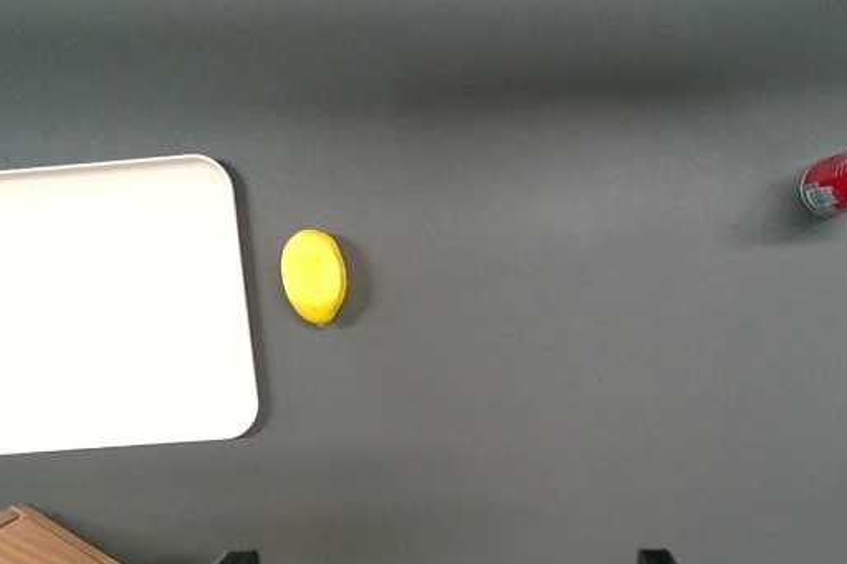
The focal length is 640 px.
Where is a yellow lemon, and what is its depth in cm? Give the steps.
Location: (311, 260)
Endpoints: (314, 230), (314, 323)
Apparent size = 323 - 230 = 93 px
Actual size: about 8.3 cm
Depth = focal length * actual size / apparent size = 640 * 8.3 / 93 = 57.1 cm
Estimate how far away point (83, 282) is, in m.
0.601
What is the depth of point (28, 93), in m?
0.583
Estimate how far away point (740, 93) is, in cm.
58.1
